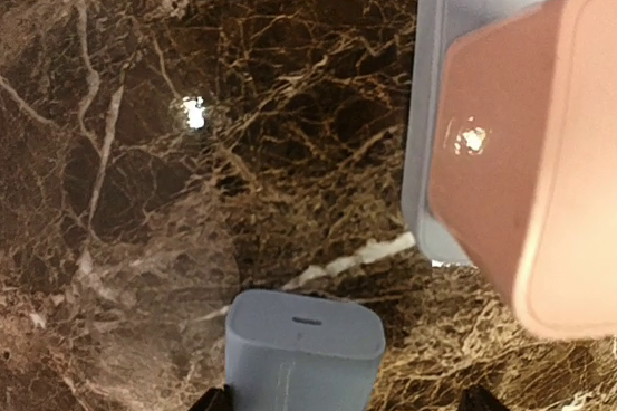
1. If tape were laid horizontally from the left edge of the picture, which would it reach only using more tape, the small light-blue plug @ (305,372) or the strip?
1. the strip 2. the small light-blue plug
1. the strip
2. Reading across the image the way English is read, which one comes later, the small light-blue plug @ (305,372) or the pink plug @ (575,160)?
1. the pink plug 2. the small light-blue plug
1. the pink plug
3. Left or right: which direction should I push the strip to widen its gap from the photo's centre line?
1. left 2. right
2. right
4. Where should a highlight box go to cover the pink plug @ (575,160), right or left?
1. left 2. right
2. right
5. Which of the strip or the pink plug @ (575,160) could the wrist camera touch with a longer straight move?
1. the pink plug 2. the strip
2. the strip
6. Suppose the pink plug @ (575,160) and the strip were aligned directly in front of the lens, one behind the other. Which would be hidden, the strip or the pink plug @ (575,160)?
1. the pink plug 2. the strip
2. the strip
